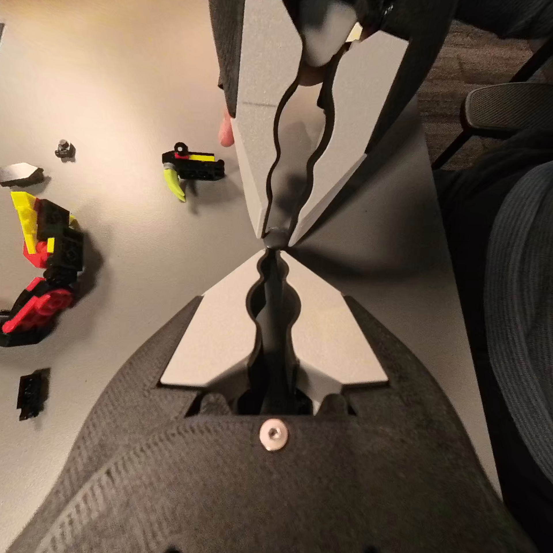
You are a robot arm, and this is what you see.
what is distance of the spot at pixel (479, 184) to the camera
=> I'd estimate 24.5 centimetres.
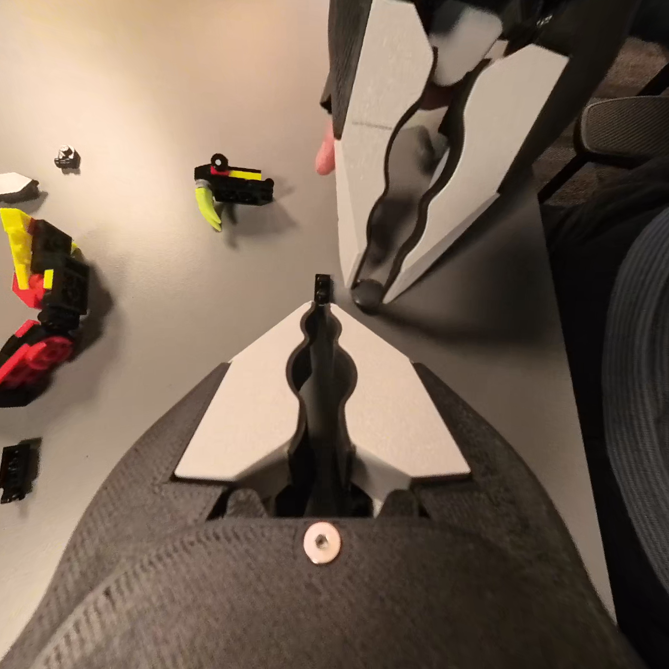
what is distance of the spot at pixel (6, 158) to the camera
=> I'd estimate 16.3 centimetres.
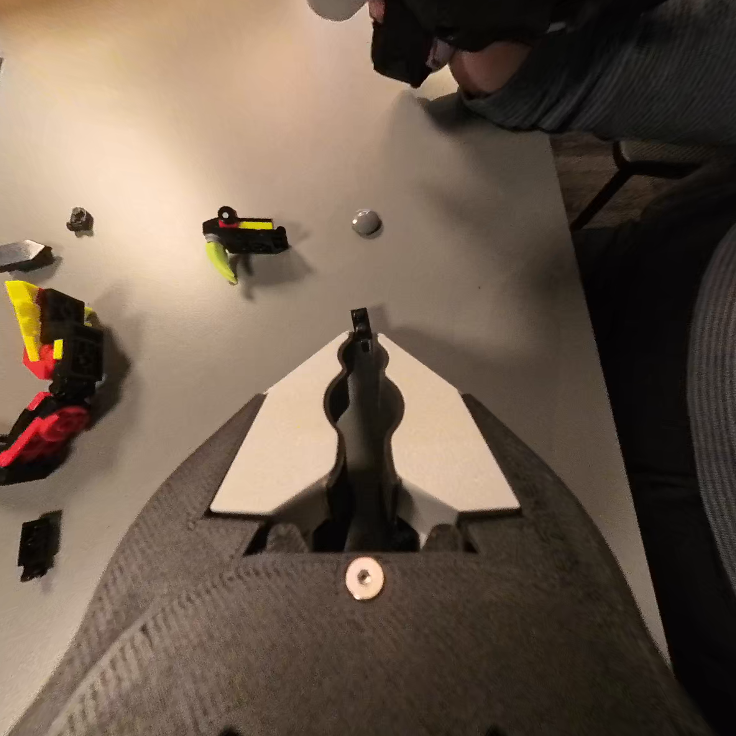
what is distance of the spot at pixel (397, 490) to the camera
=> I'd estimate 7.2 centimetres.
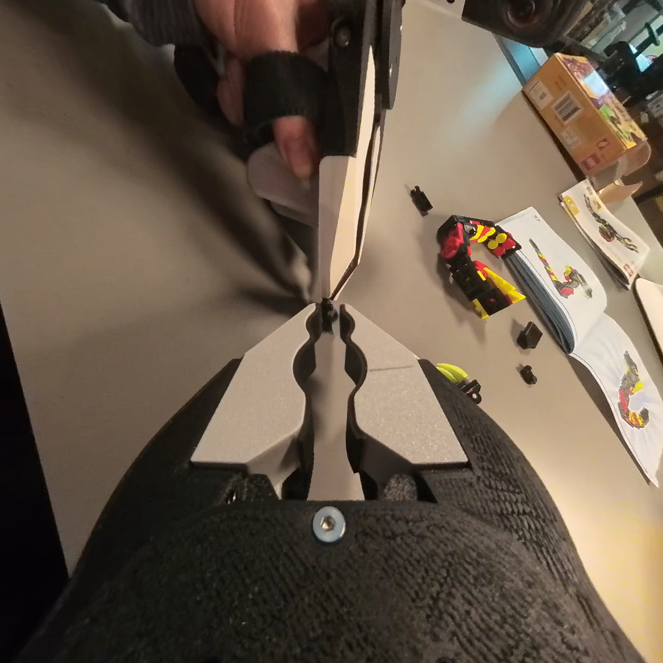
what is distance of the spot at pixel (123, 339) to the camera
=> I'd estimate 11.8 centimetres.
